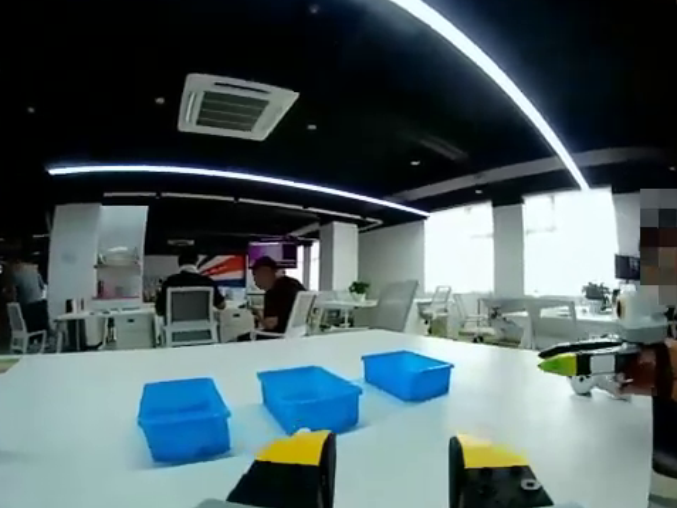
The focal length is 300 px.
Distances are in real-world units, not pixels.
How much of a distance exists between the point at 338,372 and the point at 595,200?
4.383m

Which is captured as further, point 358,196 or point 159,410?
point 358,196

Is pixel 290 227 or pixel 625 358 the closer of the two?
pixel 625 358

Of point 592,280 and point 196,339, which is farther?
point 592,280

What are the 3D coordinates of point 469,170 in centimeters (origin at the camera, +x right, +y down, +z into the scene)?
(175.3, -120.3, 377.4)

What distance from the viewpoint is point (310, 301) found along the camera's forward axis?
8.456 ft

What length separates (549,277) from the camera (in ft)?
11.274

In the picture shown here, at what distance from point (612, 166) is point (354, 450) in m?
4.323

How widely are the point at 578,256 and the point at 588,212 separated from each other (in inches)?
26.53

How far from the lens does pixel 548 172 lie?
3217 millimetres

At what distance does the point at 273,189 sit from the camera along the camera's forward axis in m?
4.607

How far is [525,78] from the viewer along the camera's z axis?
6.124 feet

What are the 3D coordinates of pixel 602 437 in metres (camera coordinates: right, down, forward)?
(0.350, 0.237, 0.225)

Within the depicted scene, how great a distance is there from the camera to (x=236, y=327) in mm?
2820

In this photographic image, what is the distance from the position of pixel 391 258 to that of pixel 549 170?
3083 millimetres

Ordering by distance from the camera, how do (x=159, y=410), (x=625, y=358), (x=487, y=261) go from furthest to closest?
1. (x=487, y=261)
2. (x=159, y=410)
3. (x=625, y=358)

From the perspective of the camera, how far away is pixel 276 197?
4869 millimetres

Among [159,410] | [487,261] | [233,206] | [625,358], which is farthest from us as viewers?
[233,206]

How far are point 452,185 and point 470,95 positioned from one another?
6.396 feet

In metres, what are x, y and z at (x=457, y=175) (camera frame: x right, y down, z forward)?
(1.651, -1.169, 3.949)

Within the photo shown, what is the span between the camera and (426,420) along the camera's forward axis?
391 mm

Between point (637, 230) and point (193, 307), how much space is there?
5235mm

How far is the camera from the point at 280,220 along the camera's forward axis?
558.2cm
